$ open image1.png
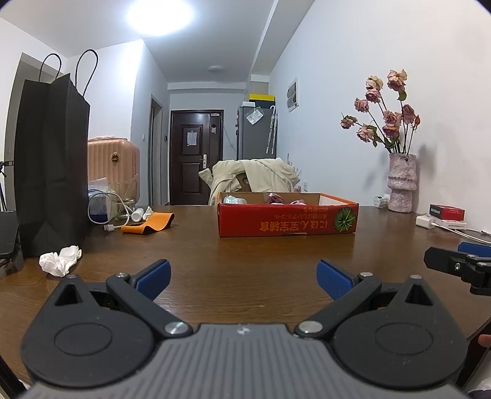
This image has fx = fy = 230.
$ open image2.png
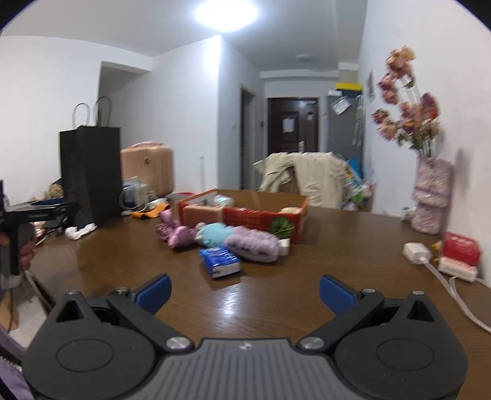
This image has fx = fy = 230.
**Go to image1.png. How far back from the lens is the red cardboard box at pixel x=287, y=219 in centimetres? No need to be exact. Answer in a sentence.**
Relative to the camera, the red cardboard box at pixel x=287, y=219 sits at a depth of 48 cm.

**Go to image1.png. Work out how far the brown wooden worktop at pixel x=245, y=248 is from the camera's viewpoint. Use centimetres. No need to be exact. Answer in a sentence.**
The estimated depth of the brown wooden worktop at pixel x=245, y=248 from the camera is 41 cm.

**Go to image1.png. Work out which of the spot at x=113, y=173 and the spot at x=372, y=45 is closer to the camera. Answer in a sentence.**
Comparing the spot at x=113, y=173 with the spot at x=372, y=45, the nearer to the camera is the spot at x=113, y=173.

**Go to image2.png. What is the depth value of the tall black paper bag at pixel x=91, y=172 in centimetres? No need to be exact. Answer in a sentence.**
The z-distance from the camera to the tall black paper bag at pixel x=91, y=172 is 58 cm.

